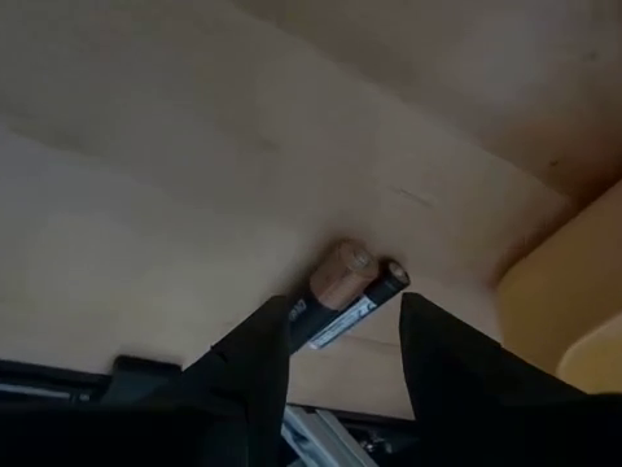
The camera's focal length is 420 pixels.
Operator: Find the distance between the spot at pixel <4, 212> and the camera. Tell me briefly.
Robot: In this image, the depth of the spot at pixel <4, 212> is roughly 0.104m.
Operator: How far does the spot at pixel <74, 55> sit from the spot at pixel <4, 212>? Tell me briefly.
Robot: As the crow flies, the spot at pixel <4, 212> to the spot at pixel <74, 55> is 0.050m.
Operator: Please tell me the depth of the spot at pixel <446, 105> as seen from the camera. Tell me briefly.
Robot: The distance from the camera to the spot at pixel <446, 105> is 0.098m.
